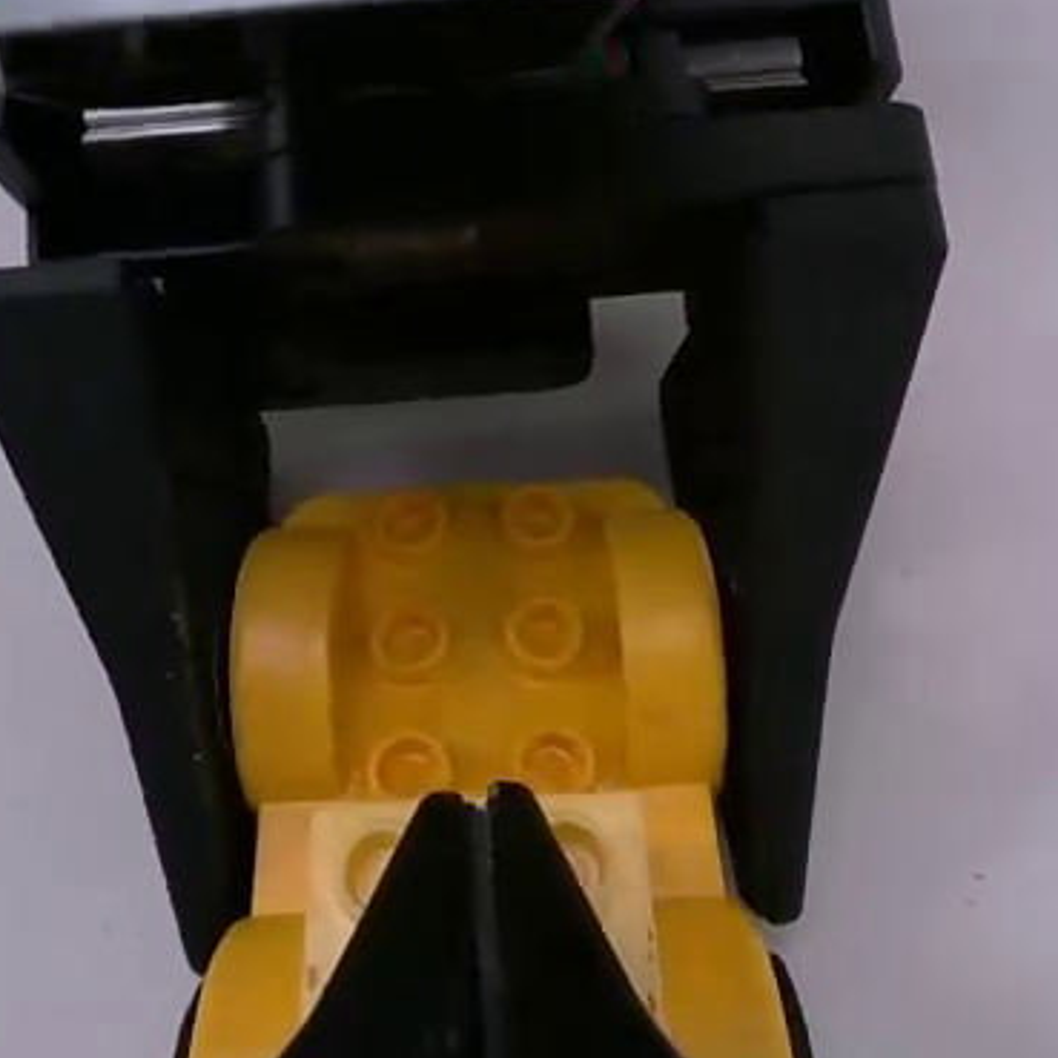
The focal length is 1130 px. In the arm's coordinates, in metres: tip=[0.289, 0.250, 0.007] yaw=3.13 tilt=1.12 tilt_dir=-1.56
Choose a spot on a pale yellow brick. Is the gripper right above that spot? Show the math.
Pale yellow brick: at (675, 830)
Going straight down, the gripper lands at: (497, 983)
Gap right in the picture: about 0.020 m
Gap up in the picture: about 0.009 m
Picture right, in the arm's axes = (cos(yaw), sin(yaw)) = (cos(3.13), sin(3.13)) = (-1.000, 0.012)
Picture up, in the arm's axes = (-sin(yaw), cos(yaw)) = (-0.012, -1.000)
Move = gap right * picture right + gap up * picture up = 0.020 * (-1.000, 0.012) + 0.009 * (-0.012, -1.000) = (-0.020, -0.009) m
Goal = tip + move = (0.289, 0.250) + (-0.020, -0.009) = (0.269, 0.241) m
Length of the move = sqrt((-0.020)^2 + (-0.009)^2) = 0.022 m
Lined up (within 0.02 m)? 0.022 >= 0.02, so no
